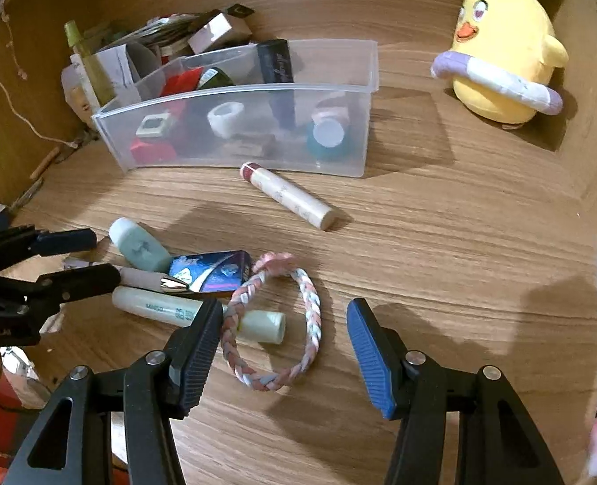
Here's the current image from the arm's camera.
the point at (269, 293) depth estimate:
147 mm
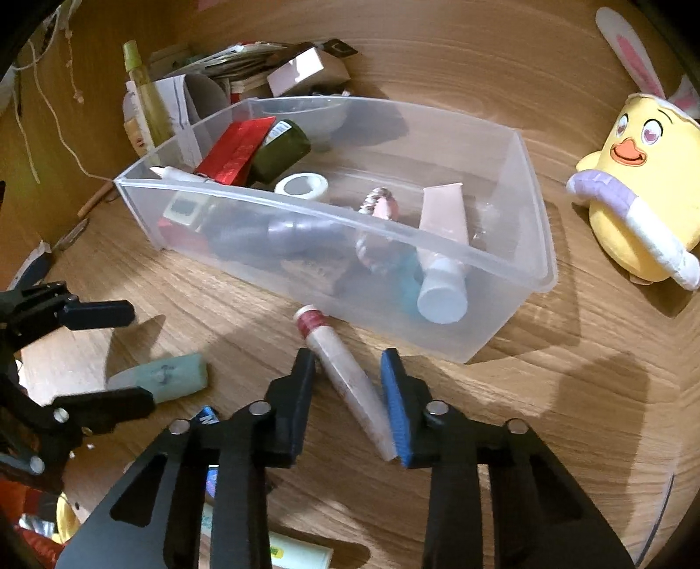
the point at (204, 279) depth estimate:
171 mm
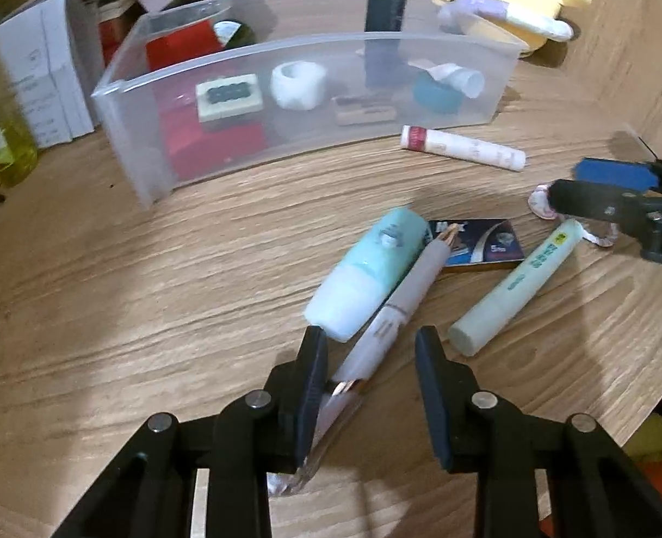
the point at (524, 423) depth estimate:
60 mm
